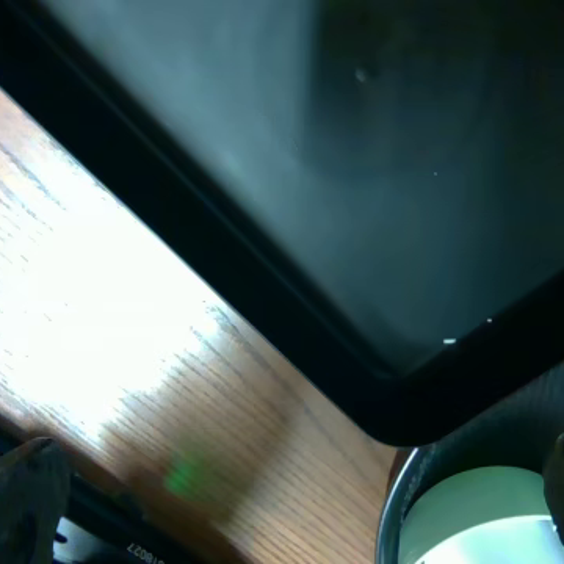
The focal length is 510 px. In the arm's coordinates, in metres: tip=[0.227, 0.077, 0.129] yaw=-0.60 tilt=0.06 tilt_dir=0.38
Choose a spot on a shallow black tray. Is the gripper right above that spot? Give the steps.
Shallow black tray: at (409, 400)
Going straight down, the gripper lands at: (296, 232)
Gap right in the picture ≈ 0.056 m
Gap up in the picture ≈ -0.079 m
Picture right, in the arm's axes = (cos(yaw), sin(yaw)) = (cos(-0.60), sin(-0.60)) = (0.825, -0.565)
Picture up, in the arm's axes = (-sin(yaw), cos(yaw)) = (0.565, 0.825)
Move = gap right × picture right + gap up × picture up = 0.056 × (0.825, -0.565) + (-0.079) × (0.565, 0.825) = (0.002, -0.097) m
New position = tip + move = (0.227, 0.077) + (0.002, -0.097) = (0.229, -0.020) m
Distance to move = √(0.002² + (-0.097)²) = 0.097 m
Lined up (within 0.02 m)? 0.097 ≥ 0.02, so no
